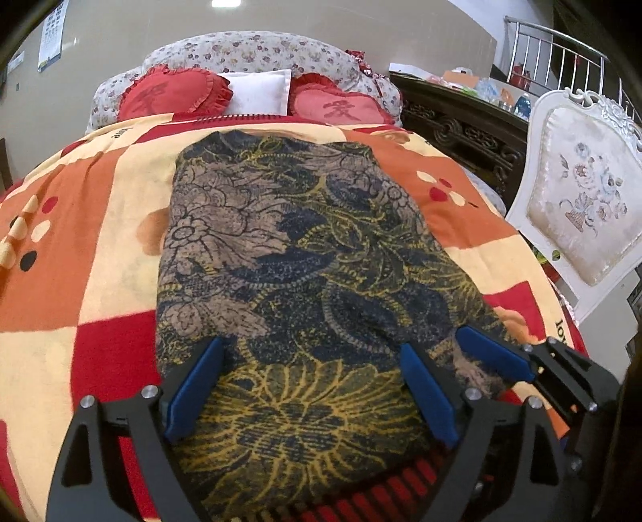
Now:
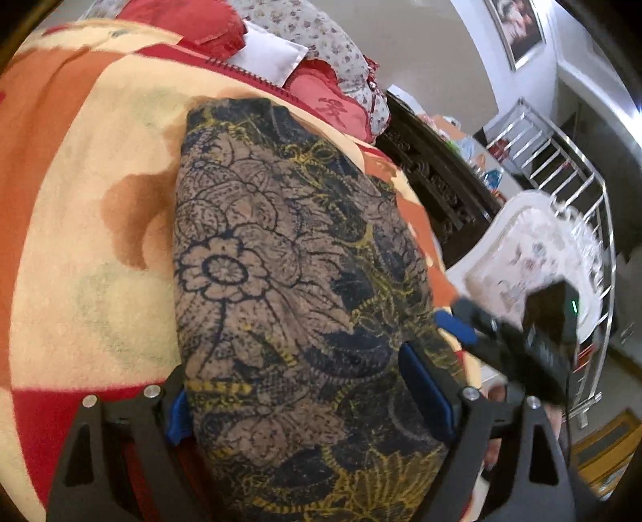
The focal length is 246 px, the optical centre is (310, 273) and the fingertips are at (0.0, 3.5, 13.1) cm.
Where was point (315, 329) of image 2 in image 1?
[253, 256]
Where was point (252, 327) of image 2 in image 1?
[189, 255]
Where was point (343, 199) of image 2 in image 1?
[292, 168]
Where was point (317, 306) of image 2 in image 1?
[257, 242]
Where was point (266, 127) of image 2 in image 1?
[221, 149]
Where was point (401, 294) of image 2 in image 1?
[371, 220]
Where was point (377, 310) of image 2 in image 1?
[327, 235]
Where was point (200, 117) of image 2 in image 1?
[179, 163]
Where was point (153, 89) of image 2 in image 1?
[152, 160]
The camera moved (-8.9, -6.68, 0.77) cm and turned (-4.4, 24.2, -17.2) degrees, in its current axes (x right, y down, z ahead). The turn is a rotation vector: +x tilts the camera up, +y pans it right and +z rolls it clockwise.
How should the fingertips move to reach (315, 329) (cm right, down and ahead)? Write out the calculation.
Match in image 1: (253, 256)
Lens distortion: small
Corrected for the turn = (253, 256) rotated by (4.4, -24.2, 17.2) degrees = (137, 193)
Parallax in x = 137 − 315 = -178 px
Pixels from centre = 137 − 310 = -173 px
Depth = (focal length × move right − pixels from centre × move ahead) / parallax = (246 × (-8.9) − (-173) × 0.77) / (-178) = (-2189.4 − (-133.21)) / (-178) = -2056.19 / (-178) = 11.6 cm
Right of the camera = (x − centre x) × depth / focal length = (315 − 310) × 11.6 / 246 = 0.2 cm
Down from the camera = (y − centre y) × depth / focal length = (329 − 273) × 11.6 / 246 = 2.6 cm
From the fingertips = (right, down, depth) − fingertips = (0.2, 2.6, 11.6) − (0.0, 3.5, 13.1) = (0.2, -0.9, -1.5) cm
Between the fingers? maybe
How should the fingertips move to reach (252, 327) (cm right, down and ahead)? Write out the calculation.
Match in image 1: (189, 255)
Lens distortion: too large to triangulate
Depth ≈ 8.5 cm
Right of the camera = (x − centre x) × depth / focal length = (252 − 310) × 8.5 / 246 = -2.0 cm
Down from the camera = (y − centre y) × depth / focal length = (327 − 273) × 8.5 / 246 = 1.9 cm
From the fingertips = (right, down, depth) − fingertips = (-2.0, 1.9, 8.5) − (0.0, 3.5, 13.1) = (-2.0, -1.6, -4.6) cm
Between the fingers? no
